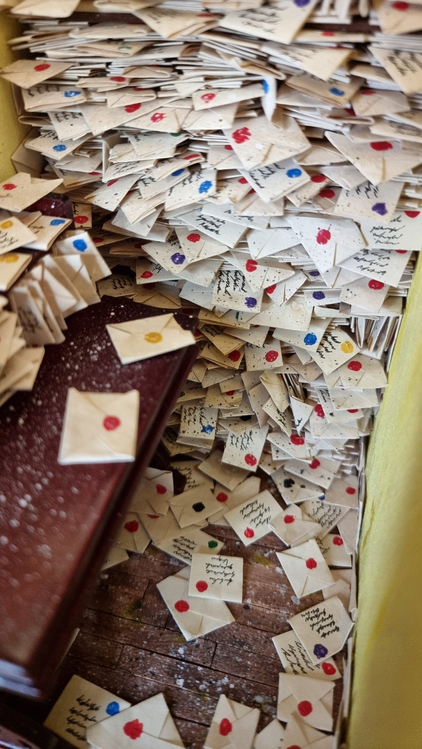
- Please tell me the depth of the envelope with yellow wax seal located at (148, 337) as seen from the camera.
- 13.5cm
